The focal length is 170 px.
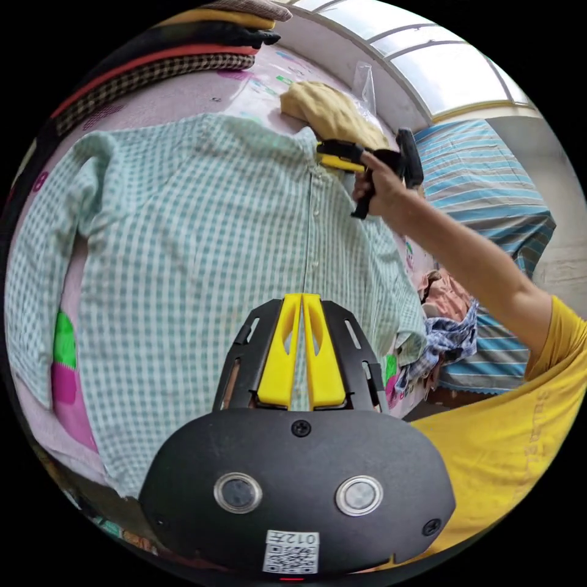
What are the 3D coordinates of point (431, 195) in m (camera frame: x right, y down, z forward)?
(1.065, -0.810, 0.950)

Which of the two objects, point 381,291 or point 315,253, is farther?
point 381,291

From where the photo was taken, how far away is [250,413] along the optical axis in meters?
0.05

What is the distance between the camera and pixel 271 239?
256mm

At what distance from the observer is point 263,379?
0.07 meters

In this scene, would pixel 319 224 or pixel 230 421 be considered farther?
pixel 319 224

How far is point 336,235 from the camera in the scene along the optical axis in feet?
1.10

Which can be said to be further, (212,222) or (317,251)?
(317,251)

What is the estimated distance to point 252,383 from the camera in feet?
0.21

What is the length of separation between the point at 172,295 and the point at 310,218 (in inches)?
9.89

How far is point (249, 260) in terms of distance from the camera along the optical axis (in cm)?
23.2

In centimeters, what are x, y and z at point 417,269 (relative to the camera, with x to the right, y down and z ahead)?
(62.1, -14.7, 75.0)

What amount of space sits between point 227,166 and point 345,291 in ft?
1.03

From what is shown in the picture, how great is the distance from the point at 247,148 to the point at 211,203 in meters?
0.14

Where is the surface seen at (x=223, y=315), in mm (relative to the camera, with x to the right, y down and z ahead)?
(-94, 21, 210)

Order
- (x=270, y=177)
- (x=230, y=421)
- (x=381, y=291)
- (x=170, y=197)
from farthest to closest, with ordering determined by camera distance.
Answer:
(x=381, y=291) → (x=270, y=177) → (x=170, y=197) → (x=230, y=421)

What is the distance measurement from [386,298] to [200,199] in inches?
18.94

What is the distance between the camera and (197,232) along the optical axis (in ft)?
0.63

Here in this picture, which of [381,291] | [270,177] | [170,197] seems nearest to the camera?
[170,197]

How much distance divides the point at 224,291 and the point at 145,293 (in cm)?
9.9

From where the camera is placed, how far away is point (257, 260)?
240 millimetres

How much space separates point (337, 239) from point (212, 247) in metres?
0.24

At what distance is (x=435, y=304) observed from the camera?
62.7cm
